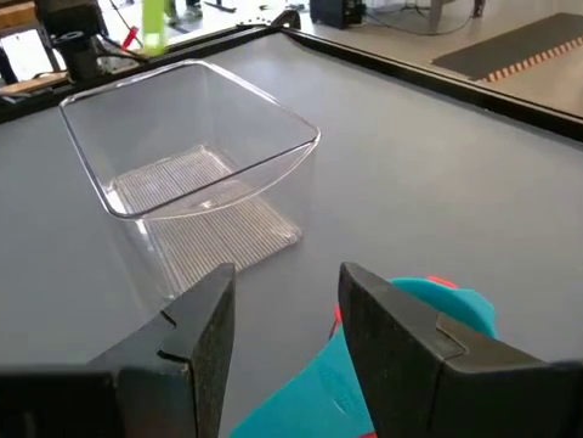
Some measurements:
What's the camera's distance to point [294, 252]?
It's about 34.5 centimetres away.
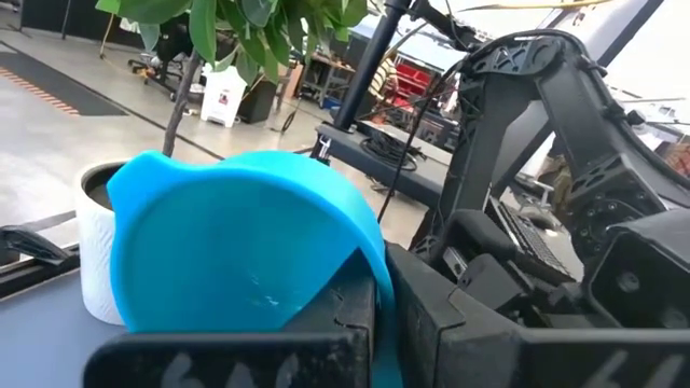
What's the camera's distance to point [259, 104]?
It's about 434.7 centimetres away.
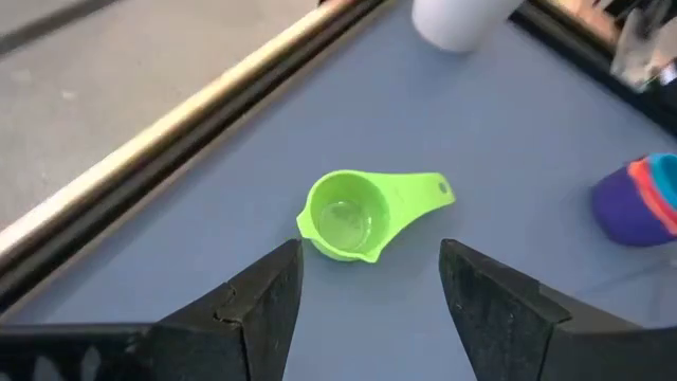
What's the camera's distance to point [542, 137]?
It's about 38.4 centimetres away.
